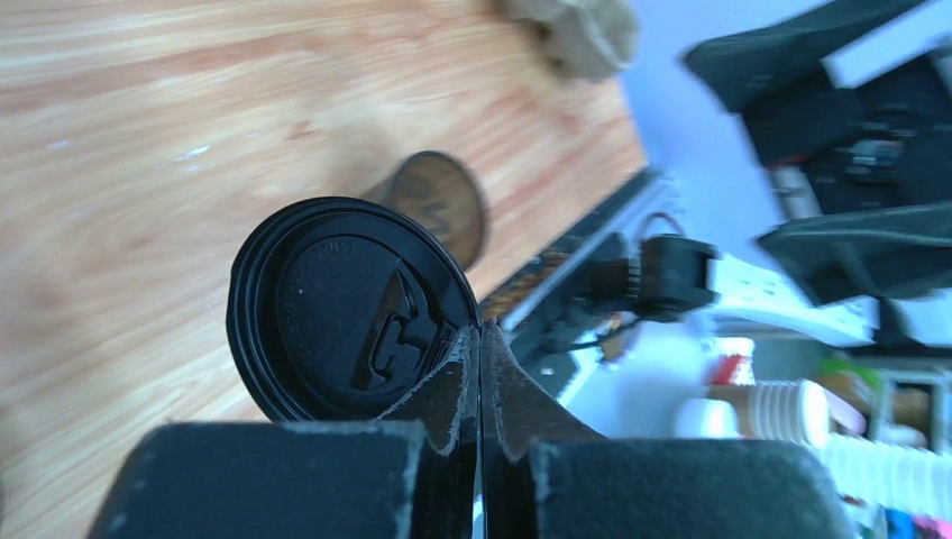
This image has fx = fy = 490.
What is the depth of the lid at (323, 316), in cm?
17.2
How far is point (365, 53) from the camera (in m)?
0.415
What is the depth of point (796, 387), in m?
0.694
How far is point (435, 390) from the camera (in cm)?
9.1
